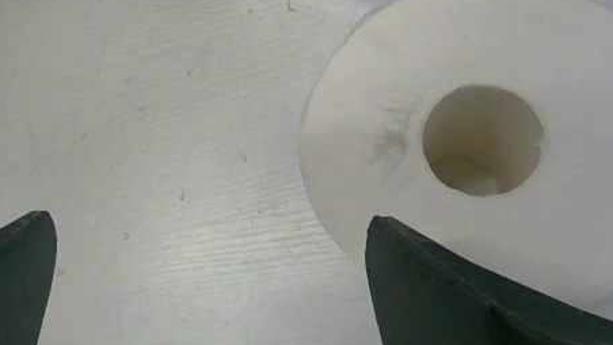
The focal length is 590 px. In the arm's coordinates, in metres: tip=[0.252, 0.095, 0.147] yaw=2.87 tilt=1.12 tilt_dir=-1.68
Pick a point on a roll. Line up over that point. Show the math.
Roll: pixel (498, 128)
Where the gripper would land: (307, 256)
Offset right in the picture: about 0.080 m
Offset up in the picture: about 0.039 m
Picture right, in the arm's axes = (cos(yaw), sin(yaw)) = (cos(2.87), sin(2.87)) = (-0.963, 0.268)
Picture up, in the arm's axes = (-sin(yaw), cos(yaw)) = (-0.268, -0.963)
Move = offset right * picture right + offset up * picture up = 0.080 * (-0.963, 0.268) + 0.039 * (-0.268, -0.963) = (-0.087, -0.016) m
New position = tip + move = (0.252, 0.095) + (-0.087, -0.016) = (0.165, 0.079) m
Distance to move = sqrt((-0.087)^2 + (-0.016)^2) = 0.088 m
Already lined up (within 0.02 m)? 0.088 >= 0.02, so no
